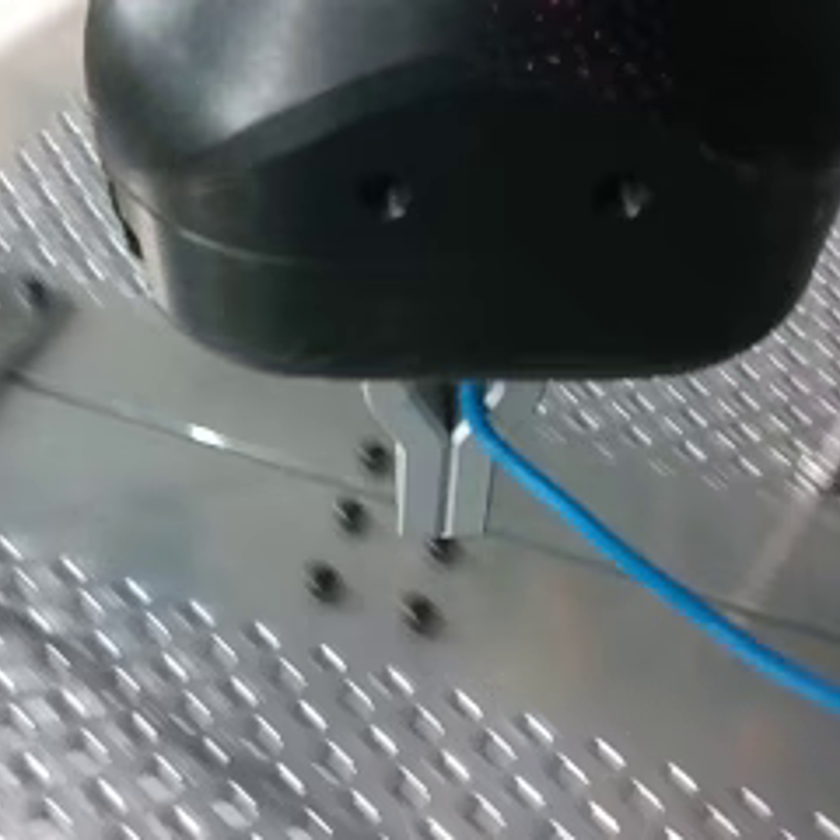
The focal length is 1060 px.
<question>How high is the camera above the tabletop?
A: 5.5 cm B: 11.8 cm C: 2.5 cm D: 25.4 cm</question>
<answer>D: 25.4 cm</answer>
